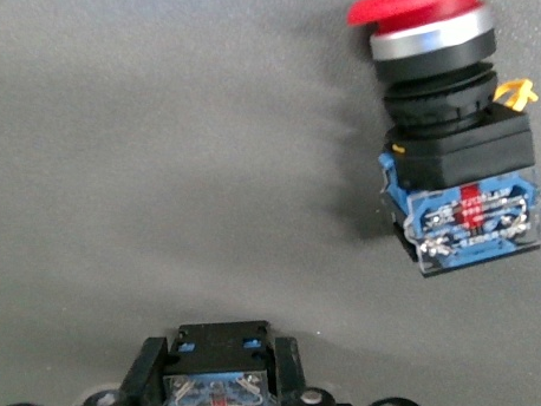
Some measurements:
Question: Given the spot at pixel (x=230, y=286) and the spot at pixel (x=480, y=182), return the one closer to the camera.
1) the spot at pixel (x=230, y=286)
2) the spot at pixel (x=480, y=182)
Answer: 2

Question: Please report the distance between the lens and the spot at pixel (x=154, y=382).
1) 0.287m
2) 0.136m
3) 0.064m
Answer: 2

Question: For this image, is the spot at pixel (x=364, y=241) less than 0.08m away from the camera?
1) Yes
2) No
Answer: 2

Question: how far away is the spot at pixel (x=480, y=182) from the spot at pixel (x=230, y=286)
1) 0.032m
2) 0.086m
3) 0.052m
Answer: 2

